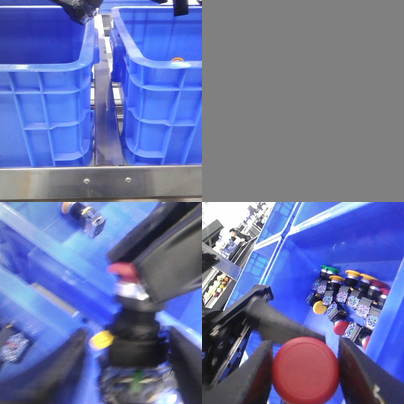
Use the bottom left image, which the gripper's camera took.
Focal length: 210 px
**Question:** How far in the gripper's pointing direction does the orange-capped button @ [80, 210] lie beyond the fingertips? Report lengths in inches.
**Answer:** 12.0in ahead.

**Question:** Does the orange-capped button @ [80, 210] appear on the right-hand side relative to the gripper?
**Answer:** No.

